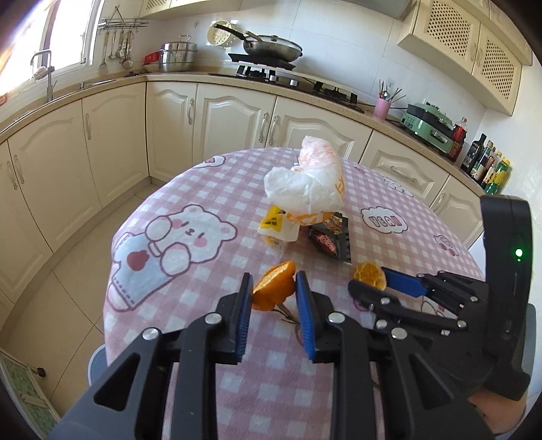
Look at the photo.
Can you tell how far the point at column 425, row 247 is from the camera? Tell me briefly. Close to 25.8 cm.
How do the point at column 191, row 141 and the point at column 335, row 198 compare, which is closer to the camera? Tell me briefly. Closer: the point at column 335, row 198
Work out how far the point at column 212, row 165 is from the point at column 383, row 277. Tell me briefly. My estimate is 25.8 cm.
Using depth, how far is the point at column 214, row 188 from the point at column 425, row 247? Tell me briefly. About 31.6 cm apart.
